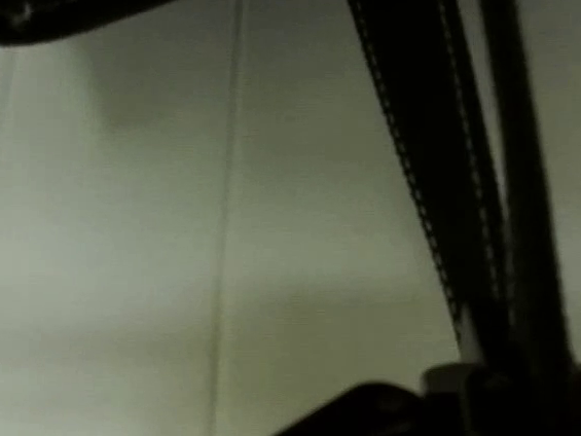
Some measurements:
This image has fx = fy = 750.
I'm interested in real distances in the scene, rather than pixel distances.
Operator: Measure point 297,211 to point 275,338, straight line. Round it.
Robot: Estimated: 2 inches.
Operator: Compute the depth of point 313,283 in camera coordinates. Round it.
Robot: Somewhere near 10 inches.
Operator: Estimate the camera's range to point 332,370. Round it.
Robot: Depth: 9 inches.
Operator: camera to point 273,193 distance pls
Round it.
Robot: Point 273,193 sits about 10 inches away.
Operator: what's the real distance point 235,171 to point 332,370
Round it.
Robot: 3 inches
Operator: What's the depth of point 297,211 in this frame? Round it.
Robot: I'd estimate 10 inches.
